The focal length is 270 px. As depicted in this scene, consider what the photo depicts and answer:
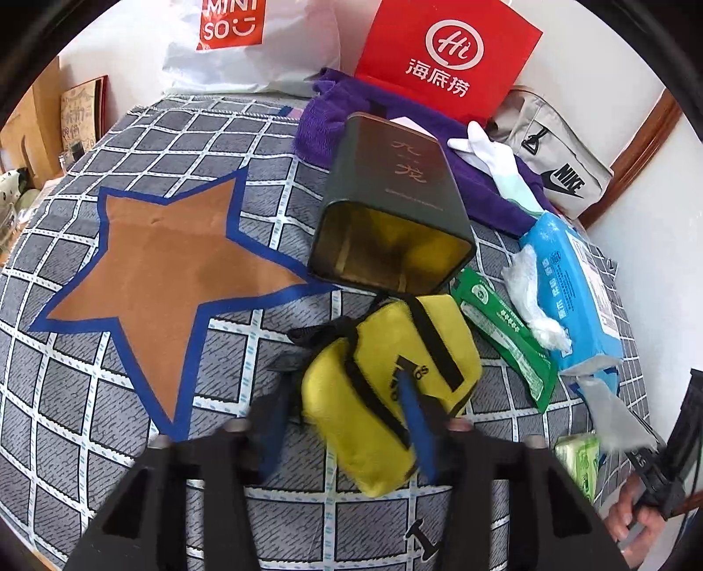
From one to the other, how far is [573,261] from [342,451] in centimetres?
24.2

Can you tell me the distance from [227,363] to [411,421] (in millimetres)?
85

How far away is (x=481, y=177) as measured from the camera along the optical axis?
0.295 metres

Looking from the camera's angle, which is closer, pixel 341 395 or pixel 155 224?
pixel 341 395

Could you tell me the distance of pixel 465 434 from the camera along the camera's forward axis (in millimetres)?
72

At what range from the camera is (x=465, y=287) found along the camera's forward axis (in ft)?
0.605

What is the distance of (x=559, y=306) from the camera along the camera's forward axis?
187 mm

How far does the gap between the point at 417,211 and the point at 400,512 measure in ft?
0.483

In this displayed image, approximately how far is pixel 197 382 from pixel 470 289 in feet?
0.606

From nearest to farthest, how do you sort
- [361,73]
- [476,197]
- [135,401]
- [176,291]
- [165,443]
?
[165,443] → [135,401] → [176,291] → [476,197] → [361,73]

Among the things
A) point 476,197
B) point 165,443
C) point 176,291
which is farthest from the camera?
point 476,197

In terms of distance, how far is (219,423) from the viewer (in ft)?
0.337

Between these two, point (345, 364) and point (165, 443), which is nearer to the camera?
point (165, 443)

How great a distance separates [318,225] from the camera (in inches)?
4.81

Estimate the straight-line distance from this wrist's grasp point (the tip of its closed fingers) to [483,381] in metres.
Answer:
0.095

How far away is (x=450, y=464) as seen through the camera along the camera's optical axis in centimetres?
6.4

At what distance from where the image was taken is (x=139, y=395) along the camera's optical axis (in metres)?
0.095

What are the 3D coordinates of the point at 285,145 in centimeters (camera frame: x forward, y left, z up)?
(20.7, 5.5, 14.3)

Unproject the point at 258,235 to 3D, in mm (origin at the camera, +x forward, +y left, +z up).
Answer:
(156, 55, 43)

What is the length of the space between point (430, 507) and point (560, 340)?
0.156m

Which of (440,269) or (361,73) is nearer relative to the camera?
(440,269)

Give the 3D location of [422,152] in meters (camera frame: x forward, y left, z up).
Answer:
(0.151, -0.049, 0.100)

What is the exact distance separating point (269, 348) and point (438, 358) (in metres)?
0.081

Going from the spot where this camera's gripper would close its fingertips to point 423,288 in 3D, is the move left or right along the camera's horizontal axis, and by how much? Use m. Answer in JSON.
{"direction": "right", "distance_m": 0.047}

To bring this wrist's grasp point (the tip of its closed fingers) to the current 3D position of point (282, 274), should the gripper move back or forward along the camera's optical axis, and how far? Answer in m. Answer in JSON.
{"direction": "forward", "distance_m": 0.019}

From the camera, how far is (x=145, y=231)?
0.132 m

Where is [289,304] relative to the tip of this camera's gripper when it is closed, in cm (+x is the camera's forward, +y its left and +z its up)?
(1.2, 3.0, 3.5)
